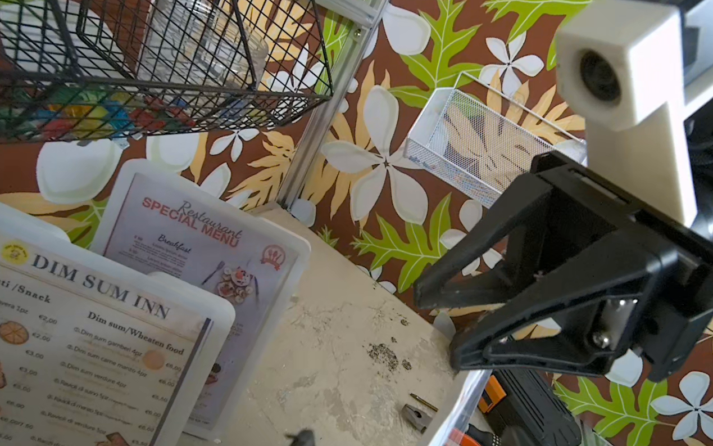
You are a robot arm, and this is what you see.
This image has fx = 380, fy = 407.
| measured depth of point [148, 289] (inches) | 10.3 |
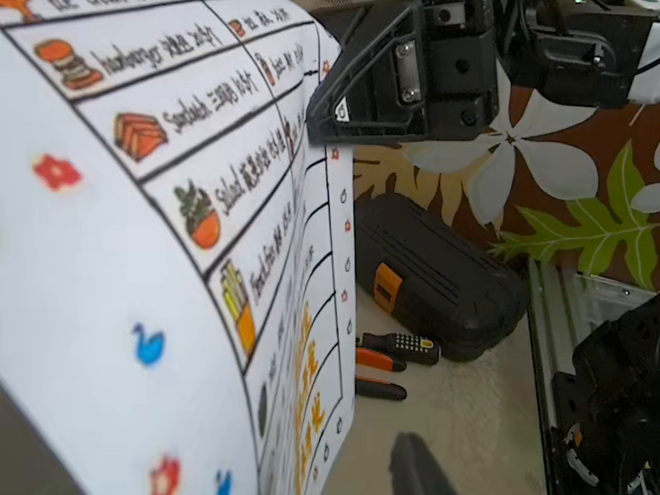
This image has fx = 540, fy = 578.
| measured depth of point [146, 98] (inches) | 3.4 |
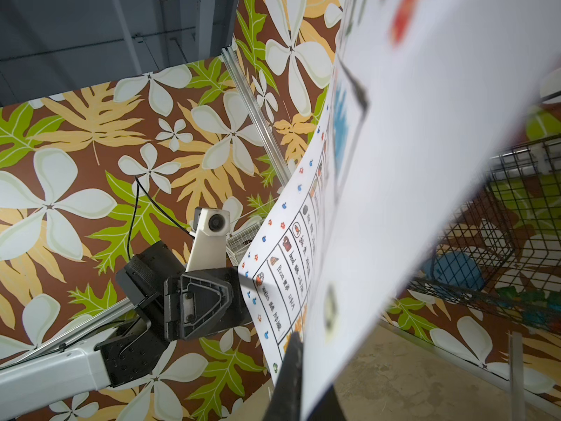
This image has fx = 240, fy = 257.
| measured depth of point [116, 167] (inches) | 27.3 |
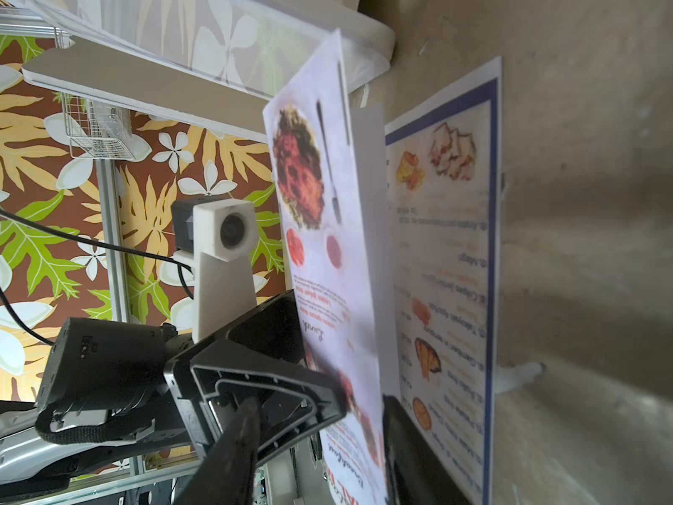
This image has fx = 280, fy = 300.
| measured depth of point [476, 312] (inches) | 4.4 |
